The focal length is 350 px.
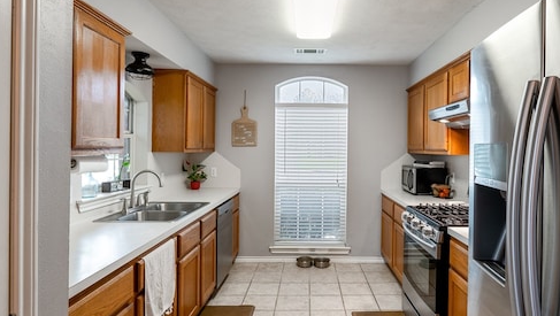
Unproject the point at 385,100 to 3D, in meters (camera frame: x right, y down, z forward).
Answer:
(1.34, -0.72, 4.25)

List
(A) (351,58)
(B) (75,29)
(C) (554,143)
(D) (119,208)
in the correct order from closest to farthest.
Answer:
(C) (554,143), (B) (75,29), (D) (119,208), (A) (351,58)

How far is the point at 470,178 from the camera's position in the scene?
1266 mm

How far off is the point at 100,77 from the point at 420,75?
3072 millimetres

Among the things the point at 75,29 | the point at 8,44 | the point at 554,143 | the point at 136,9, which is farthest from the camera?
the point at 136,9

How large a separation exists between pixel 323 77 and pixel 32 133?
364cm

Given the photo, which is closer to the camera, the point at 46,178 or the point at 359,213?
the point at 46,178

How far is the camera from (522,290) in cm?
79

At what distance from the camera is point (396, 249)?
3.52 m

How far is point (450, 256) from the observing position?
2.06m

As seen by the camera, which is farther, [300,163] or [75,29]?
[300,163]

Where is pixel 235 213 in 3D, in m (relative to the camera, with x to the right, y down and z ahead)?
(-0.50, 0.64, 4.16)

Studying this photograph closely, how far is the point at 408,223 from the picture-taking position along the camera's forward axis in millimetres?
2679

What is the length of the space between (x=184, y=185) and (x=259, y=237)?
1103 millimetres

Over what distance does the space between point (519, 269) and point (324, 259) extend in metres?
3.51

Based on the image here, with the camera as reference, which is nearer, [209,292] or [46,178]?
[46,178]

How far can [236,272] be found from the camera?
4.06 metres

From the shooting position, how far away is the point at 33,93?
0.98 metres

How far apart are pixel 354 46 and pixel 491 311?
2863 mm

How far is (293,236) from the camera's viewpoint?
175 inches

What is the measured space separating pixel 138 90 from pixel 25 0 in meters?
2.46

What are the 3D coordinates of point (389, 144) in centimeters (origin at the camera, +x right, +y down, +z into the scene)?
(139, -17, 427)

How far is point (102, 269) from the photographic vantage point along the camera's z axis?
5.02 feet
